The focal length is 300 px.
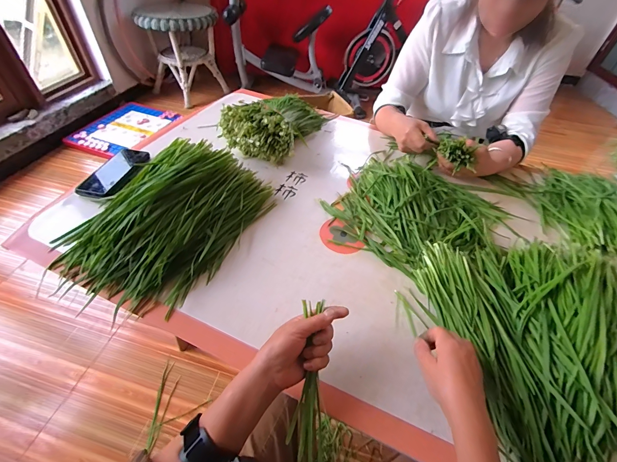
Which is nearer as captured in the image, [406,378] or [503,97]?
[406,378]

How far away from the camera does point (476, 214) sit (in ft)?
2.117

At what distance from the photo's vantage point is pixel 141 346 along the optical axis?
106.5 cm

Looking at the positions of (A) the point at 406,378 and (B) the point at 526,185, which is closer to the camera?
(A) the point at 406,378

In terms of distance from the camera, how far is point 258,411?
1.169 ft

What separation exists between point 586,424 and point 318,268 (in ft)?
1.347

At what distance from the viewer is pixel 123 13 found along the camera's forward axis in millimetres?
2015

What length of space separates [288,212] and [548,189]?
0.636m

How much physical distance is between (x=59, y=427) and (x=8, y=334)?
41.6 centimetres

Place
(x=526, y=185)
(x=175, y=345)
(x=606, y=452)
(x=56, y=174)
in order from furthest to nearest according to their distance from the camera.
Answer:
(x=56, y=174) → (x=175, y=345) → (x=526, y=185) → (x=606, y=452)

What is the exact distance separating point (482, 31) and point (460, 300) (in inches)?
28.16

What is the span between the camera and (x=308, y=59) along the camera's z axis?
234.3cm

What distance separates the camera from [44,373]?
3.428 feet

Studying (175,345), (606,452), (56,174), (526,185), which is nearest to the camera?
(606,452)

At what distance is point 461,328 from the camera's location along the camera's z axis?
459mm

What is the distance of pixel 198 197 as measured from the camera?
0.559 m

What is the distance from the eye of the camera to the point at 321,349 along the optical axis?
1.257ft

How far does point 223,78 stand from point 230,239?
247.3cm

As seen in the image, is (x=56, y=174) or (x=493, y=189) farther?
(x=56, y=174)

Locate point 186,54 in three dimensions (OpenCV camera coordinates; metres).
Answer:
(-0.914, -1.316, 2.241)

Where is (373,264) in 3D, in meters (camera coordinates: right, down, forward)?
(0.122, 0.063, 0.558)

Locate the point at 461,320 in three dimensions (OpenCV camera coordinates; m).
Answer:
(0.237, 0.139, 0.463)

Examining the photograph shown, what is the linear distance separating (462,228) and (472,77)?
0.483m
